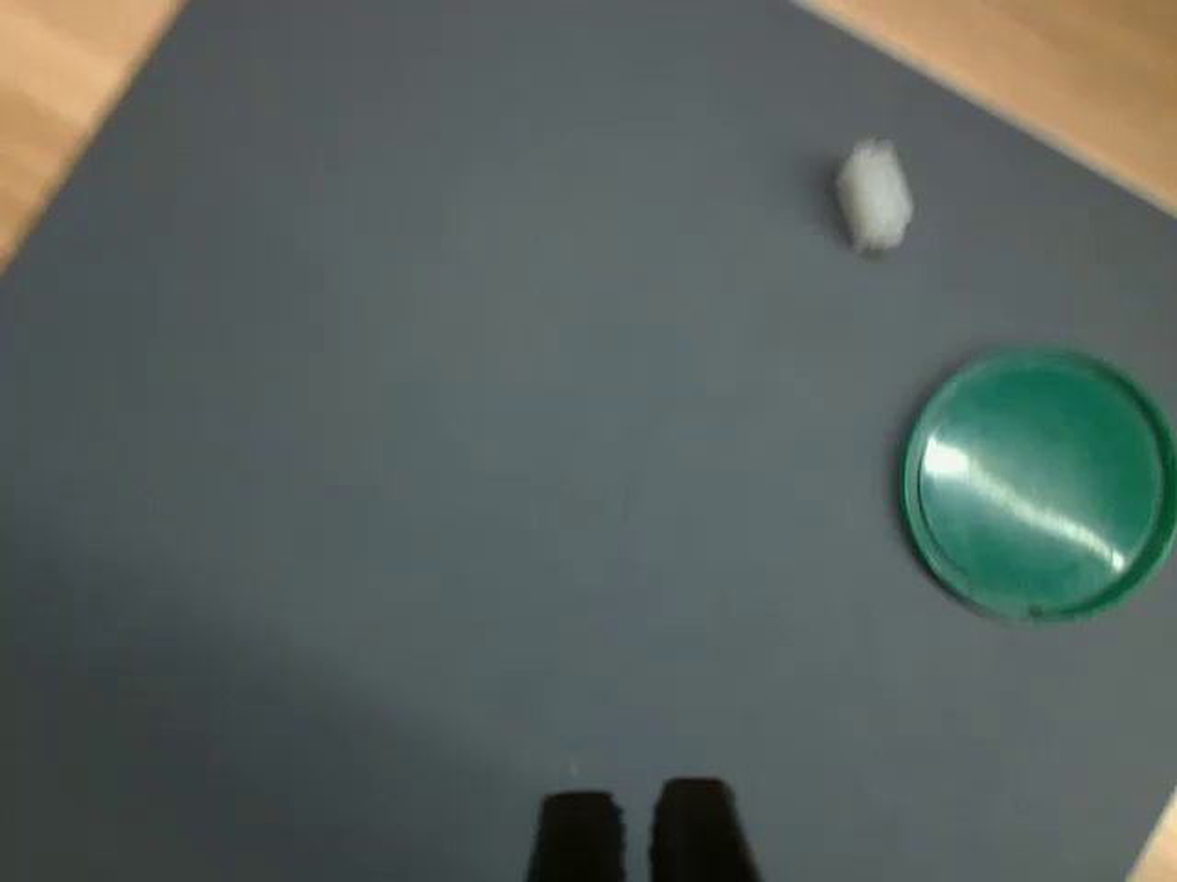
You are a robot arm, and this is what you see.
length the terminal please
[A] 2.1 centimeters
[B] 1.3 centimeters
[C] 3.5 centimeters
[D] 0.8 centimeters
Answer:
C
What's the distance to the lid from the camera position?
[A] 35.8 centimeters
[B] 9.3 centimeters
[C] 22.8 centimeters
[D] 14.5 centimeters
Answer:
A
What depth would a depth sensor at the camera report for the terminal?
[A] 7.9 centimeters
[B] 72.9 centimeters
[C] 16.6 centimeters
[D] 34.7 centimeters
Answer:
D
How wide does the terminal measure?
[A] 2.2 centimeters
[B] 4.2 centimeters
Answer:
A
